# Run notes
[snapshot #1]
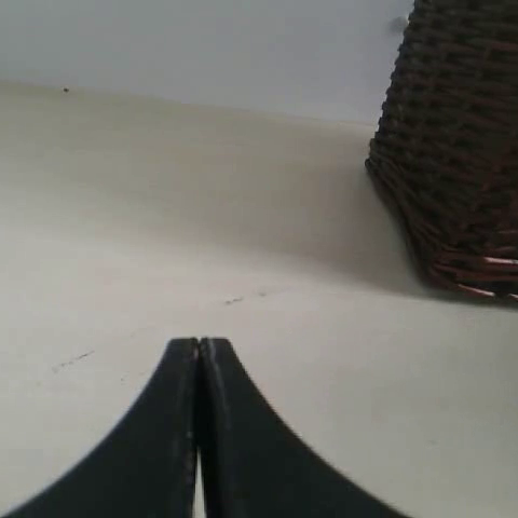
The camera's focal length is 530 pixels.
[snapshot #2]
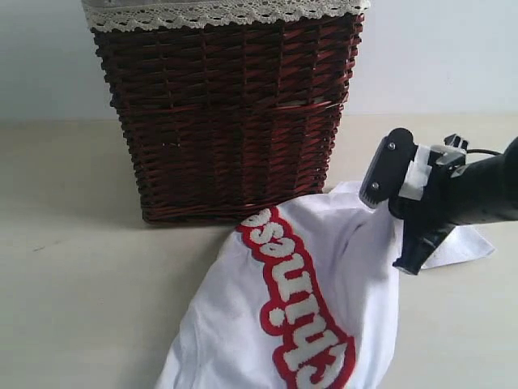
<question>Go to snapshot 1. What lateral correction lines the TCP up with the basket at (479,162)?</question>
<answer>19.4 cm right</answer>
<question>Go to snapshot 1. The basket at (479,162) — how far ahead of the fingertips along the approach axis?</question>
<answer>26.3 cm</answer>
